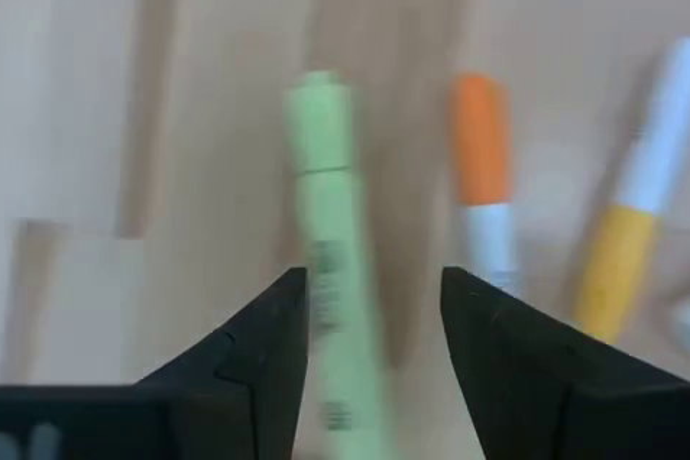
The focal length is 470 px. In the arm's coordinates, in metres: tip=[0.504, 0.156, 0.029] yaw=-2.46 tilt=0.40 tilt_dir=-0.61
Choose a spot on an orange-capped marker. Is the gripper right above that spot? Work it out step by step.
Orange-capped marker: at (480, 110)
Spot straight below the gripper: (377, 264)
Offset right in the picture ≈ 0.030 m
Offset up in the picture ≈ 0.045 m
Picture right, in the arm's axes = (cos(yaw), sin(yaw)) = (cos(-2.46), sin(-2.46)) = (-0.777, -0.630)
Picture up, in the arm's axes = (-sin(yaw), cos(yaw)) = (0.630, -0.777)
Move = offset right · picture right + offset up · picture up = 0.030 · (-0.777, -0.630) + 0.045 · (0.630, -0.777) = (0.005, -0.054) m
New position = tip + move = (0.504, 0.156) + (0.005, -0.054) = (0.509, 0.102) m
Distance to move = √(0.005² + (-0.054)²) = 0.054 m
Lined up (within 0.02 m)? 0.054 ≥ 0.02, so no
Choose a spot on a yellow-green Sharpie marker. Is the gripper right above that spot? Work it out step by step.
Yellow-green Sharpie marker: at (330, 206)
Spot straight below the gripper: (377, 264)
Offset right in the picture ≈ -0.013 m
Offset up in the picture ≈ 0.018 m
Picture right, in the arm's axes = (cos(yaw), sin(yaw)) = (cos(-2.46), sin(-2.46)) = (-0.777, -0.630)
Picture up, in the arm's axes = (-sin(yaw), cos(yaw)) = (0.630, -0.777)
Move = offset right · picture right + offset up · picture up = -0.013 · (-0.777, -0.630) + 0.018 · (0.630, -0.777) = (0.021, -0.006) m
New position = tip + move = (0.504, 0.156) + (0.021, -0.006) = (0.525, 0.150) m
Distance to move = √(0.021² + (-0.006)²) = 0.022 m
Lined up (within 0.02 m)? 0.022 ≥ 0.02, so no
